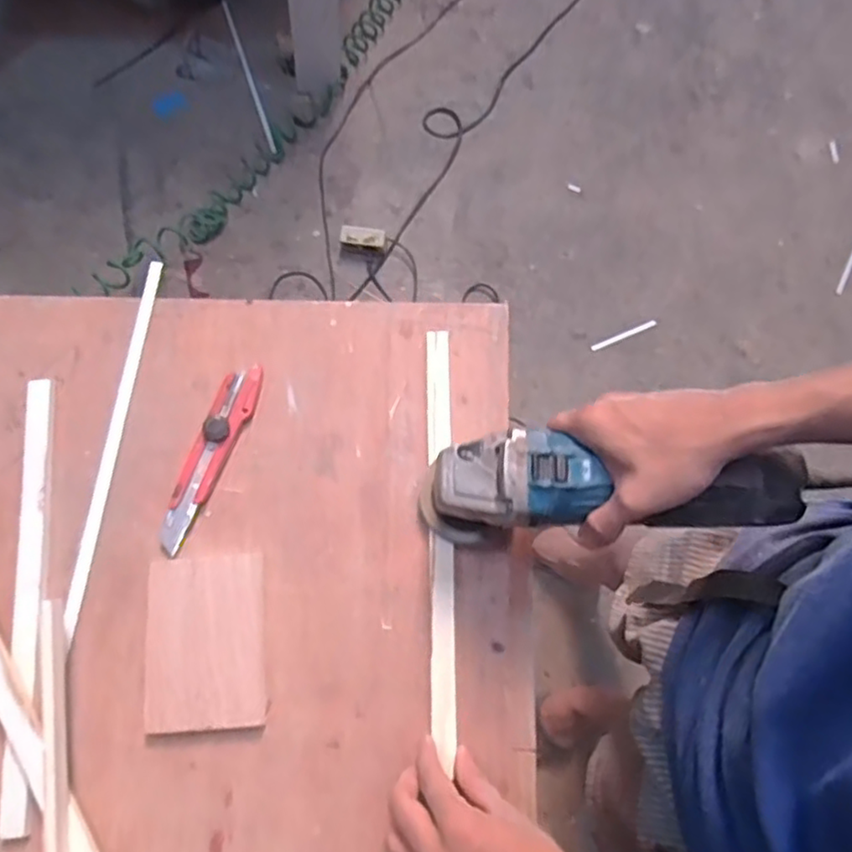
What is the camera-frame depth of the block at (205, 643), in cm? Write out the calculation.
Opposite edges: (205, 555), (205, 731)
Actual size parallel to the image plane ~ 13.7 cm
Size in the image = 731 - 555 = 176 px
Focal length ~ 670 px
Distance from the camera = focal length * actual size / size in the image = 670 * 13.7 / 176 = 52.2 cm
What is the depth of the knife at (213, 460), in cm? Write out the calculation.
Opposite edges: (257, 366), (163, 553)
Actual size parallel to the image plane ~ 17.4 cm
Size in the image = sqrt((257 - 163)**2 + (553 - 366)**2) = 209 px
Distance from the camera = focal length * actual size / size in the image = 670 * 17.4 / 209 = 55.8 cm
